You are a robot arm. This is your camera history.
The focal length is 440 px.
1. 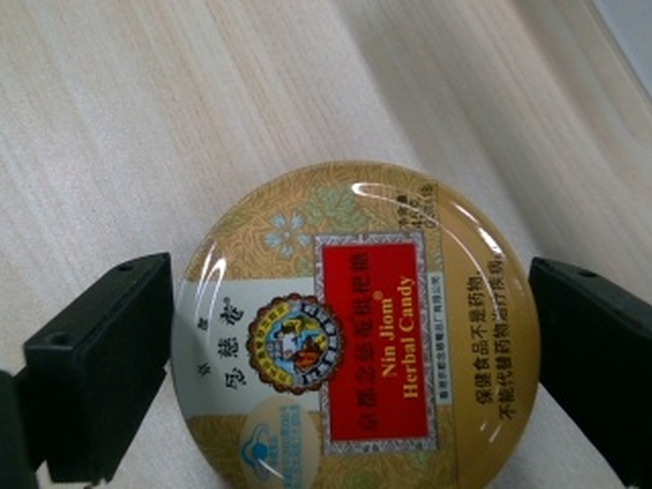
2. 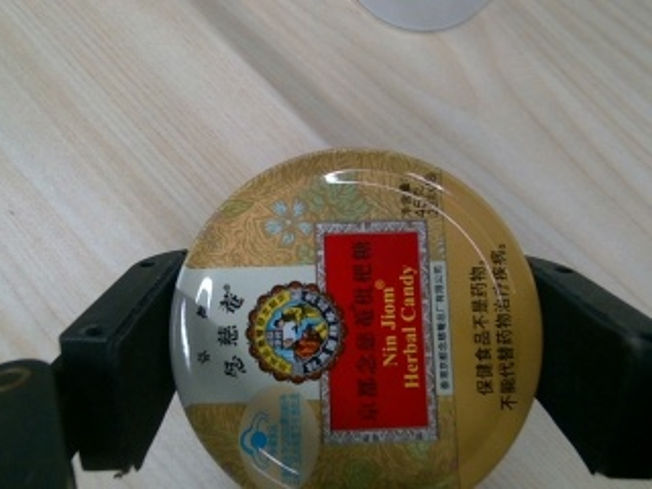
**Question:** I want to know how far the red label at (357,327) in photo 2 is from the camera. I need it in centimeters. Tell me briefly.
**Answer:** I'd estimate 7.2 centimetres.

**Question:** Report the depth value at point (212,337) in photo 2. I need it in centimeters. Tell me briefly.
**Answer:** Roughly 7.0 centimetres from the viewpoint.

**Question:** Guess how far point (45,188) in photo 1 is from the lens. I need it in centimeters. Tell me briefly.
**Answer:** It's roughly 10.4 centimetres from the lens.

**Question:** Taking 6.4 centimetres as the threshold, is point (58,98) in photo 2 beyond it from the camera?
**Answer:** yes

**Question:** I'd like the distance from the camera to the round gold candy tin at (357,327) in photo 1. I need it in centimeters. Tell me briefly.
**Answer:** About 8.4 centimetres from the camera.

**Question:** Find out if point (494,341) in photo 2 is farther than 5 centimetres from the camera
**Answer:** yes

